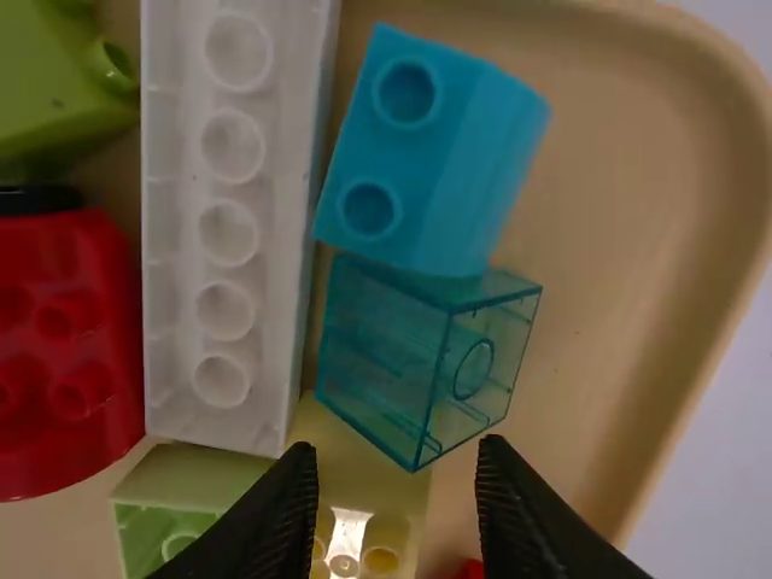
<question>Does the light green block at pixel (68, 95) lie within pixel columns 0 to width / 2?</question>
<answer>yes</answer>
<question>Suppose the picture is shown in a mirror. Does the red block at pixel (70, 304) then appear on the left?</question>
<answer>no</answer>
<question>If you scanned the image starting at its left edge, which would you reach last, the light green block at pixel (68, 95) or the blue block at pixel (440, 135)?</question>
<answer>the blue block</answer>
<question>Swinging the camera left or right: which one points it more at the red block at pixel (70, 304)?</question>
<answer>left</answer>
